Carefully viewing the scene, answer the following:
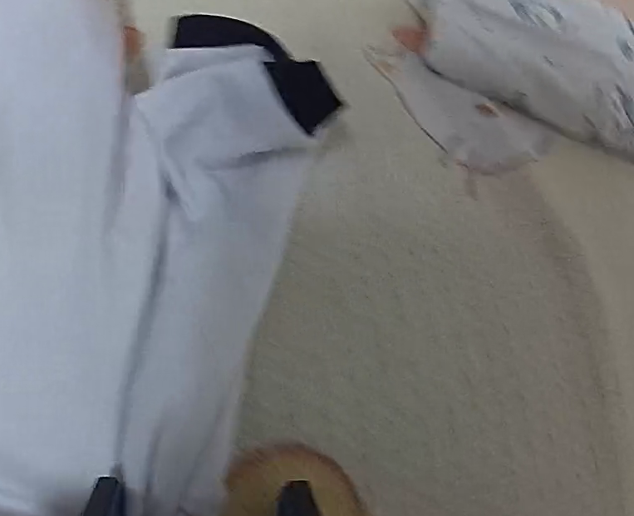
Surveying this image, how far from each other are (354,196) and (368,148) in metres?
0.04

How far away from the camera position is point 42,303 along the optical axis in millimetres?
128

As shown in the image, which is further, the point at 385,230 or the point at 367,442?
the point at 385,230

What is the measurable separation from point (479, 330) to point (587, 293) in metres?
0.08

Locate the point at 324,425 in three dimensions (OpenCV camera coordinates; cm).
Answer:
(0.3, 5.6, 16.7)

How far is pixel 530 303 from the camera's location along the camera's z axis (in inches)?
8.73

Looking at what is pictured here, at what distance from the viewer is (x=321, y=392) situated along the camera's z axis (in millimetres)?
173

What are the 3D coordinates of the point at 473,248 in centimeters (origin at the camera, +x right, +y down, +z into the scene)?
(7.2, -0.7, 23.0)

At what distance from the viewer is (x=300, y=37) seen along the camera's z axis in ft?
0.95

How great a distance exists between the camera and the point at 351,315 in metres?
0.19

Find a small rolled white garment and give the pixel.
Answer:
(560,72)

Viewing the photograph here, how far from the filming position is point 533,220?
25.0 centimetres

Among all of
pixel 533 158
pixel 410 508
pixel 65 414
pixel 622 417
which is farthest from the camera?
pixel 533 158

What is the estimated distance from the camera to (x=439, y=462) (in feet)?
0.56

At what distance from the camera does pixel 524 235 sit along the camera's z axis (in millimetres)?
243

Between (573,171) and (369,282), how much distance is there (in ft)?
0.54

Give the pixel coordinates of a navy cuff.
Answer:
[309,96]

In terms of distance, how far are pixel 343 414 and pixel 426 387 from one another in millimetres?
36

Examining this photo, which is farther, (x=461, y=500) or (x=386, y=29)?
(x=386, y=29)
